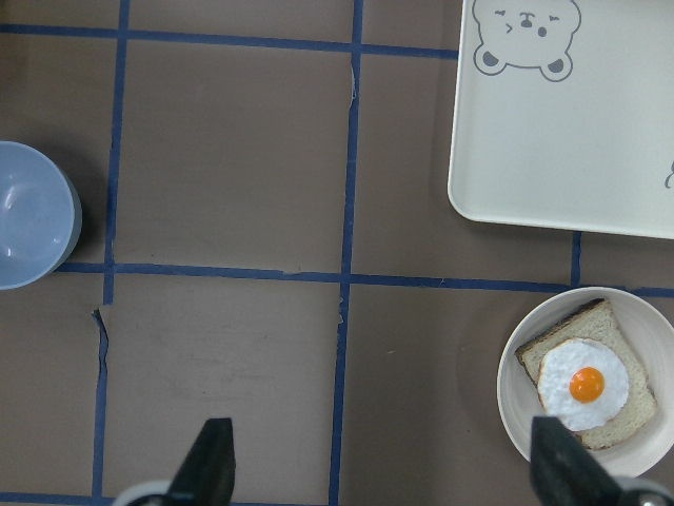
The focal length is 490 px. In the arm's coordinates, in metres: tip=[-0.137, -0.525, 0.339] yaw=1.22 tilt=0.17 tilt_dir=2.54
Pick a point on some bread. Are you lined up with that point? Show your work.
Bread: pixel (593, 322)
Spot straight below the gripper: (341, 328)
Gap right in the picture ≈ 0.252 m
Gap up in the picture ≈ 0.002 m
Picture right, in the arm's axes = (cos(yaw), sin(yaw)) = (cos(1.22), sin(1.22)) = (0.344, 0.939)
Picture up, in the arm's axes = (-sin(yaw), cos(yaw)) = (-0.939, 0.344)
Move = gap right × picture right + gap up × picture up = 0.252 × (0.344, 0.939) + 0.002 × (-0.939, 0.344) = (0.085, 0.237) m
New position = tip + move = (-0.137, -0.525) + (0.085, 0.237) = (-0.052, -0.288) m
Distance to move = √(0.085² + 0.237²) = 0.252 m
Lined up (within 0.02 m)? 0.252 ≥ 0.02, so no
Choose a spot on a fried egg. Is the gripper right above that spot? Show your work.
Fried egg: pixel (583, 380)
Spot straight below the gripper: (341, 328)
Gap right in the picture ≈ 0.233 m
Gap up in the picture ≈ -0.053 m
Picture right, in the arm's axes = (cos(yaw), sin(yaw)) = (cos(1.22), sin(1.22)) = (0.344, 0.939)
Picture up, in the arm's axes = (-sin(yaw), cos(yaw)) = (-0.939, 0.344)
Move = gap right × picture right + gap up × picture up = 0.233 × (0.344, 0.939) + (-0.053) × (-0.939, 0.344) = (0.130, 0.201) m
New position = tip + move = (-0.137, -0.525) + (0.130, 0.201) = (-0.007, -0.324) m
Distance to move = √(0.130² + 0.201²) = 0.239 m
Lined up (within 0.02 m)? 0.239 ≥ 0.02, so no
